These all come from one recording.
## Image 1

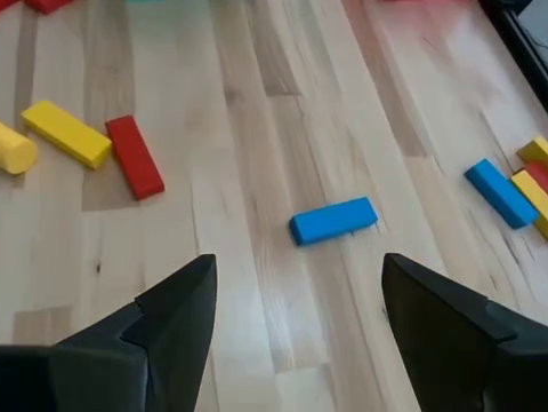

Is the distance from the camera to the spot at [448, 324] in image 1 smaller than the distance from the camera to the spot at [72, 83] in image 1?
Yes.

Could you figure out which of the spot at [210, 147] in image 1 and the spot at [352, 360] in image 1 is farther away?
The spot at [210, 147] in image 1.

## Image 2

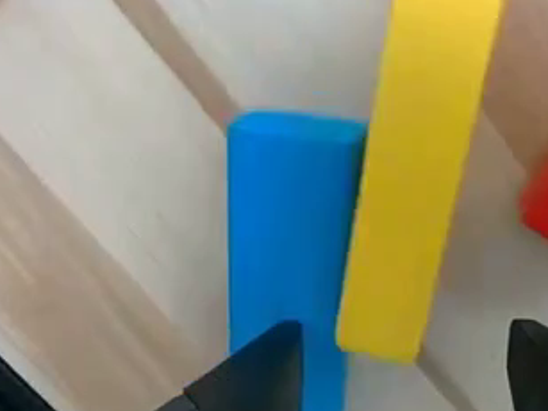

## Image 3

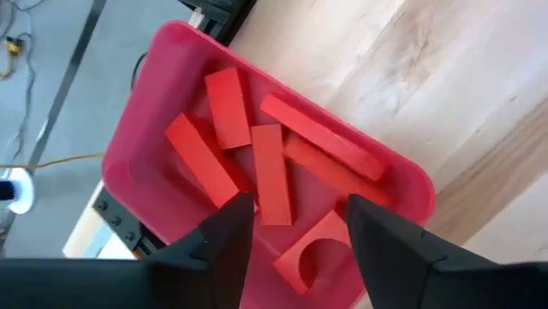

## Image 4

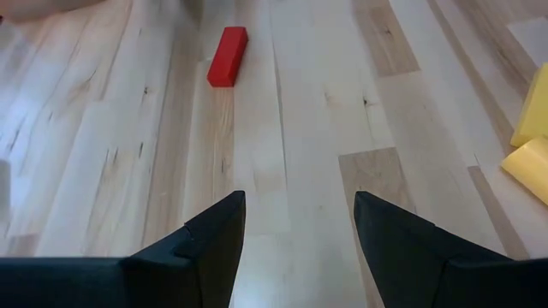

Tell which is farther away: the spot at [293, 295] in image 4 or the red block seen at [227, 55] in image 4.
The red block seen at [227, 55] in image 4.

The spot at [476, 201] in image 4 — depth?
0.188 m.

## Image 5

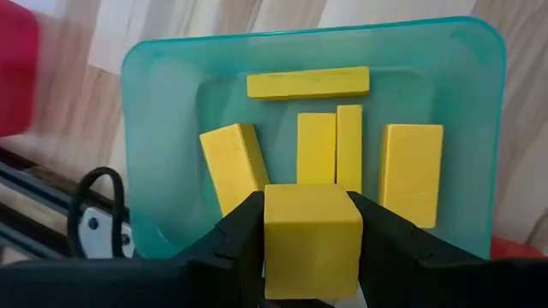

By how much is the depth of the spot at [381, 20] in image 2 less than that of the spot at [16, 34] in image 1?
0.253 m.

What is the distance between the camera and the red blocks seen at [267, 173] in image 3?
0.202 m.

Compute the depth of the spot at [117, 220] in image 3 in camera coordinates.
0.253 m.

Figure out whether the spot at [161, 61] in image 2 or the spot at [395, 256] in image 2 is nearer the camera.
The spot at [395, 256] in image 2.

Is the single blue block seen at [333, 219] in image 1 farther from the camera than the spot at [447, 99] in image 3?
Yes.

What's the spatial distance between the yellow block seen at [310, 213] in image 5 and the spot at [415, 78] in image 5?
0.140 m.

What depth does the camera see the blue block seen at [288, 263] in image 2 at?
0.109 m.

